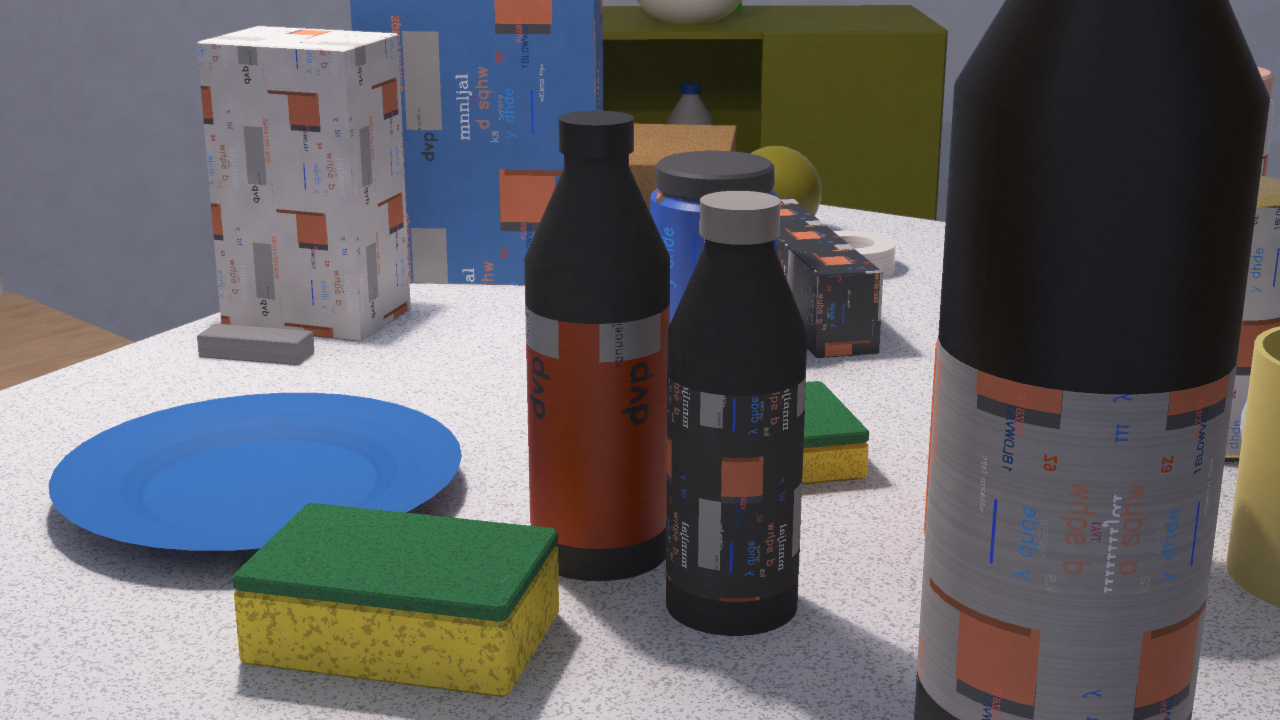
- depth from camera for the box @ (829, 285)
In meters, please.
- about 0.949 metres
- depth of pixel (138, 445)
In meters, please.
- about 0.808 metres
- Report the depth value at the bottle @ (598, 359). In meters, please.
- about 0.664 metres
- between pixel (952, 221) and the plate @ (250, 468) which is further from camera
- the plate @ (250, 468)
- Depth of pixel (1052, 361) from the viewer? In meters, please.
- about 0.467 metres
